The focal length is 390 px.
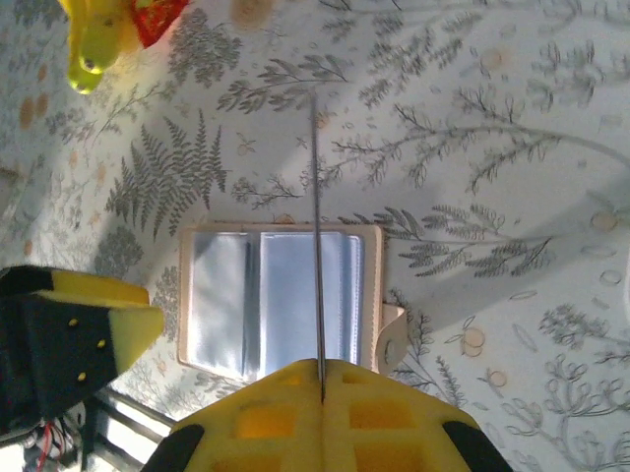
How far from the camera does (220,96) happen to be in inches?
11.01

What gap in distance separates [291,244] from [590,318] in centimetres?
15.0

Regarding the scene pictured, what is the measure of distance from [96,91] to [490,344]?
0.404 metres

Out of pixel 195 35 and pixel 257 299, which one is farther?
pixel 195 35

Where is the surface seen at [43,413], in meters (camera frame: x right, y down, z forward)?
(-0.129, 0.084, 0.179)

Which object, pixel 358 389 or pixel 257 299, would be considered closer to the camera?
pixel 358 389

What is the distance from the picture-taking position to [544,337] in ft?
0.544

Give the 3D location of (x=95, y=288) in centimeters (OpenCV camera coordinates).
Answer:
(-15.2, 3.6, 26.1)

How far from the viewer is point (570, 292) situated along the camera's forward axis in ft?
0.529

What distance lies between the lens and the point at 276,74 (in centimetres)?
25.2

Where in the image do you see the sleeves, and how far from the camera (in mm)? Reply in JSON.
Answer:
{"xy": [286, 296], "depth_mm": 229}

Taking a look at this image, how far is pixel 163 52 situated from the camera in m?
0.318

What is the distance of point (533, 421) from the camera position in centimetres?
16.7

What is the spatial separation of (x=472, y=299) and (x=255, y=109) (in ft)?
0.597

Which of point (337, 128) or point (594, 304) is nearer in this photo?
point (594, 304)

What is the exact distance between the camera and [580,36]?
0.163m

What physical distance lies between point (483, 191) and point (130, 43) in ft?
1.025

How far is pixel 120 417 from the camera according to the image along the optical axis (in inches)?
13.04
